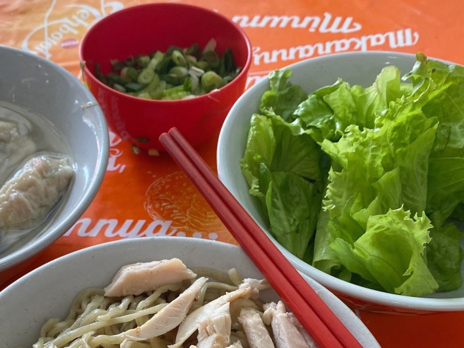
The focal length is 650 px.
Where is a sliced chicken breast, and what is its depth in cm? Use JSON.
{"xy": [147, 277], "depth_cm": 31.7}
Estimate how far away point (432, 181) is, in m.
0.37
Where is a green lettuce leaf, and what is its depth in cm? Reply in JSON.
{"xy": [391, 252], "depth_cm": 32.9}
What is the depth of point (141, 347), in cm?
31.3
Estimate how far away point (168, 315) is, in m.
0.31
